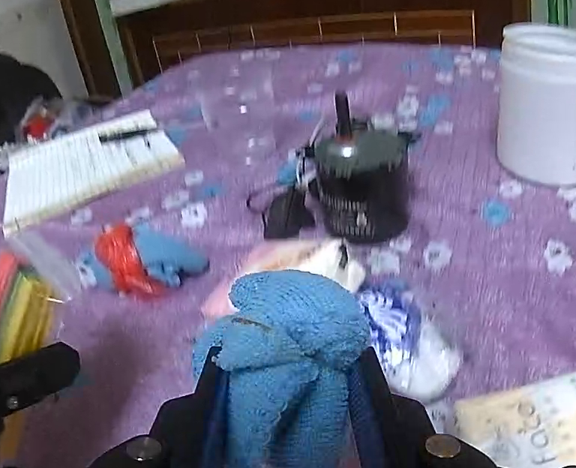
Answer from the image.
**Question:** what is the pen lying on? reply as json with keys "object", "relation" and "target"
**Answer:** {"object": "pen", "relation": "on", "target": "notebook"}

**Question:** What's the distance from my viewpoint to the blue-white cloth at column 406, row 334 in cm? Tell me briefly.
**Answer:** Roughly 19.1 centimetres.

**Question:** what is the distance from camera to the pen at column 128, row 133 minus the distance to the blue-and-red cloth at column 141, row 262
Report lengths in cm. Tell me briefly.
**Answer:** About 23.6 centimetres.

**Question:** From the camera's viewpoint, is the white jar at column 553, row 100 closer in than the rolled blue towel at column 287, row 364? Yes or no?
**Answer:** no

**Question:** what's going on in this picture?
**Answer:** a gripper is at a bundle of blue cloth over a table with a purple flowery cover, with other bundled cloths, a dark pot-like container, an open notebook and a white tub around it.

